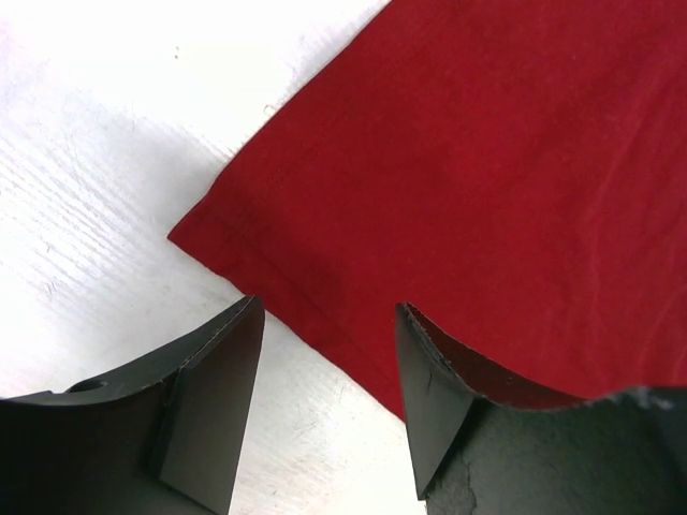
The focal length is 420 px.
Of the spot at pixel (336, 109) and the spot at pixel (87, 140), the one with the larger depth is the spot at pixel (336, 109).
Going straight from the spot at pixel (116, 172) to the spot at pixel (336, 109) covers nine centimetres.
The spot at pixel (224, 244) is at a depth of eighteen centimetres.
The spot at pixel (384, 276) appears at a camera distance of twenty-one centimetres.
